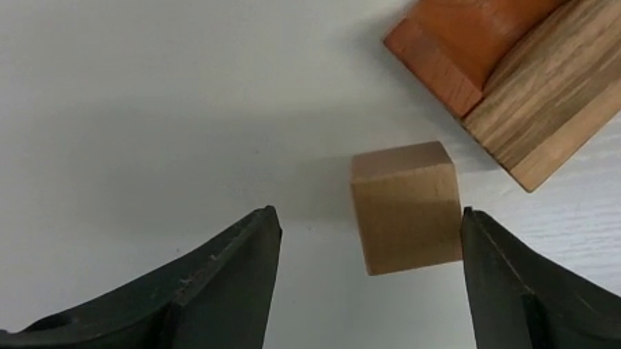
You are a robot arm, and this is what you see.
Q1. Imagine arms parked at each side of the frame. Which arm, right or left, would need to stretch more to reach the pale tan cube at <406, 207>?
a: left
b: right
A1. a

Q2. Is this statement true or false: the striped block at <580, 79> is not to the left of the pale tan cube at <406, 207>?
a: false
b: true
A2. b

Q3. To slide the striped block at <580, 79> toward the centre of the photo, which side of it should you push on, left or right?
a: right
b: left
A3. a

